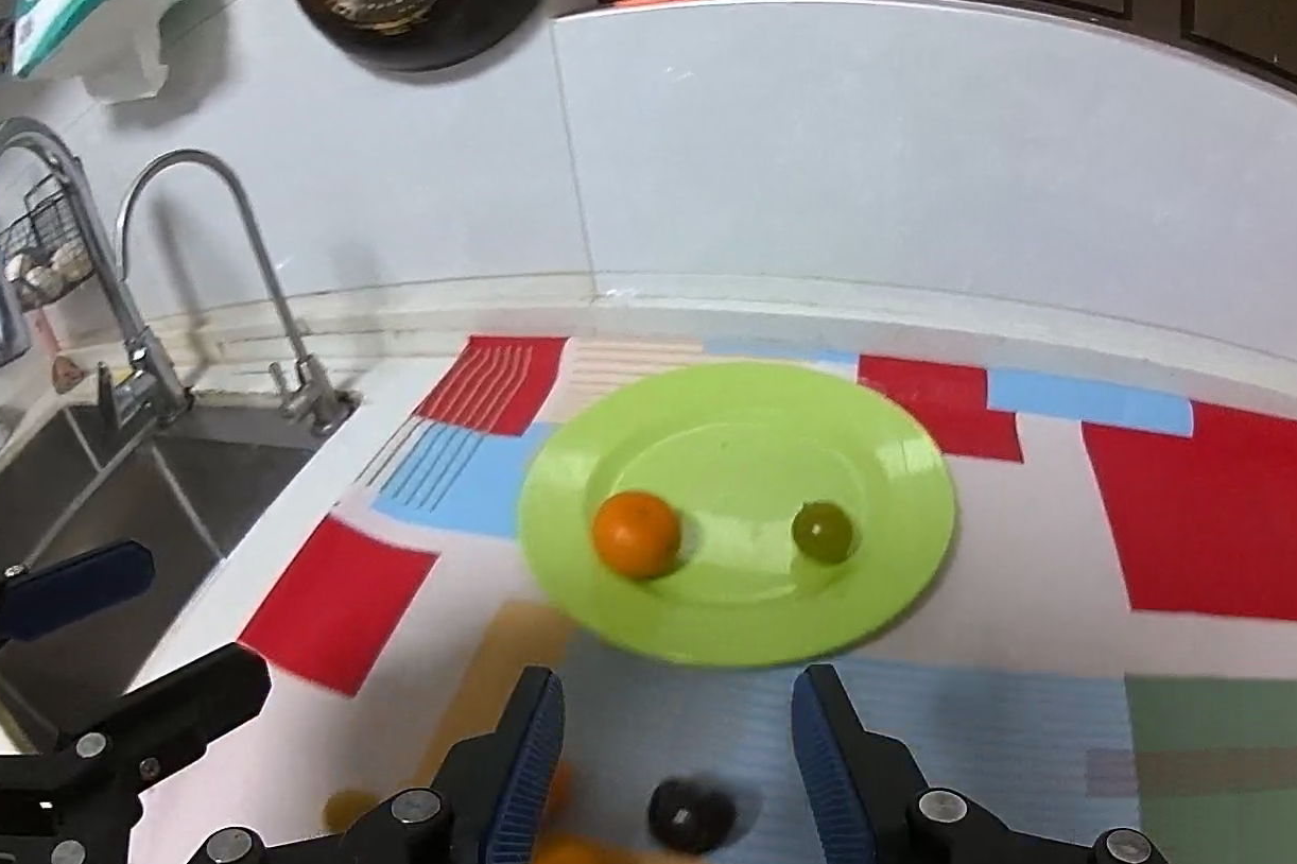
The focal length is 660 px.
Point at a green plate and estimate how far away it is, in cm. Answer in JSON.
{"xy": [741, 444], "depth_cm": 36.7}
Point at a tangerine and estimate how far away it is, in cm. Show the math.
Location: (635, 530)
Edge pixels: (591, 535), (680, 535)
Apparent span = 680 - 591 = 89 px
True span ≈ 4.0 cm
Depth = focal length · true span / apparent span = 660 · 4.0 / 89 = 29.7 cm
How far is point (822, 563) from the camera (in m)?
0.294
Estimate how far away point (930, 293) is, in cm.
38.3
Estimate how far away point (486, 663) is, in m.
0.280
